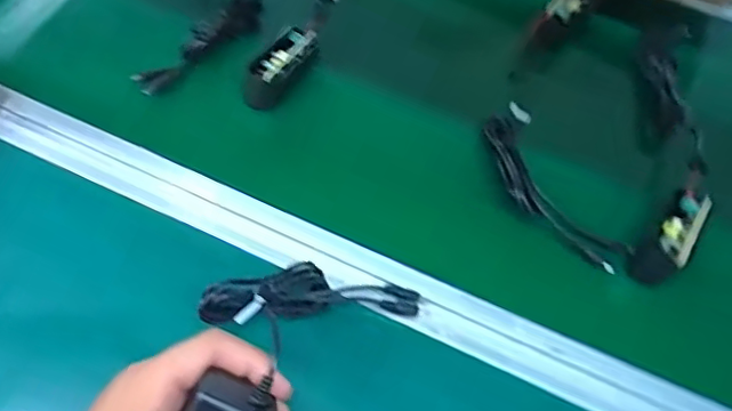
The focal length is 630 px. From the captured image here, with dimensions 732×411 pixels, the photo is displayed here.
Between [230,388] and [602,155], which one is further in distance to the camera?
[602,155]

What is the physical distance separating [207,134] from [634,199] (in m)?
0.373

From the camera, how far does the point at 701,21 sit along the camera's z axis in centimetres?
71.8

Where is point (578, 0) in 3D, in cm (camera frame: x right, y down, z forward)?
(18.9, -18.6, 59.7)

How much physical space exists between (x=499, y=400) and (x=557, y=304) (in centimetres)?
25.0

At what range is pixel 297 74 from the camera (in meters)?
0.502

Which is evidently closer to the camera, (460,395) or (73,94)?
(460,395)

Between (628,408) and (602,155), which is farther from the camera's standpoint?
(602,155)

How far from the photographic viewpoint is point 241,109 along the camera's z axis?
1.658 ft

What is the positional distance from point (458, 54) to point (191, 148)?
32.3 centimetres

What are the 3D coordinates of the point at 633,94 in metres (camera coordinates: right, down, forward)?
(0.237, -0.100, 0.598)

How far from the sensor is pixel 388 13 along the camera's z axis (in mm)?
698

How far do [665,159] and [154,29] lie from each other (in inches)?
17.86

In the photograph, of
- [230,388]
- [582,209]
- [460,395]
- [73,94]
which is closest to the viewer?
[230,388]

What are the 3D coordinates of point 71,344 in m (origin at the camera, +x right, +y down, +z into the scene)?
(-0.205, 0.096, 0.421)

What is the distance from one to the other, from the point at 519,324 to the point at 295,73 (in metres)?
0.252

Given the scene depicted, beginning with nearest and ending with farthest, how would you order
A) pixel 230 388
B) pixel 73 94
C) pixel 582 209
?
pixel 230 388 → pixel 73 94 → pixel 582 209

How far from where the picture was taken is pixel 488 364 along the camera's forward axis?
1.343ft

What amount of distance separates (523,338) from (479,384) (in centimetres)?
5.1

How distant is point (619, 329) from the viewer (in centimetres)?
62.5

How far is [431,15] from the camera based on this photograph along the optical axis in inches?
27.03

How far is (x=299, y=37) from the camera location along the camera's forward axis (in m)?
0.503

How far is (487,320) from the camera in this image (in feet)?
1.460
